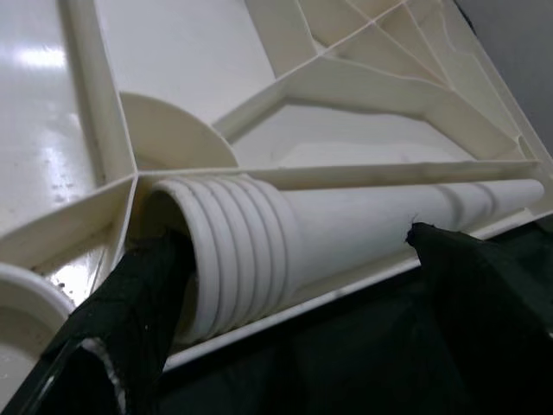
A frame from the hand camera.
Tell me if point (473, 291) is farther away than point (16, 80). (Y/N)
N.

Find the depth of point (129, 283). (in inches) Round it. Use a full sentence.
The camera depth at point (129, 283) is 3 inches.

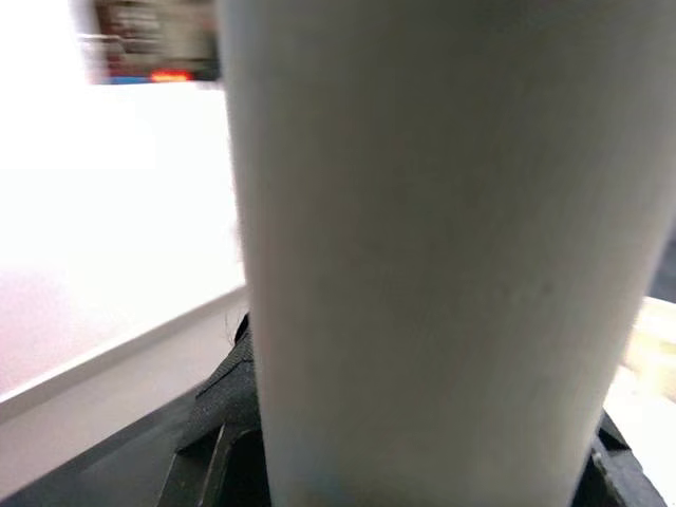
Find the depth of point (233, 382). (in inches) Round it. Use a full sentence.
The camera depth at point (233, 382) is 3 inches.

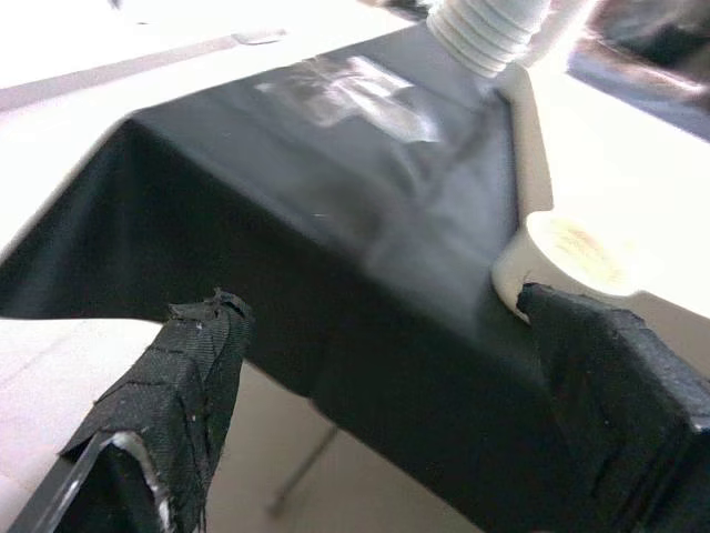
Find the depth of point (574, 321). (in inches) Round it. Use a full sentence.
The camera depth at point (574, 321) is 3 inches.

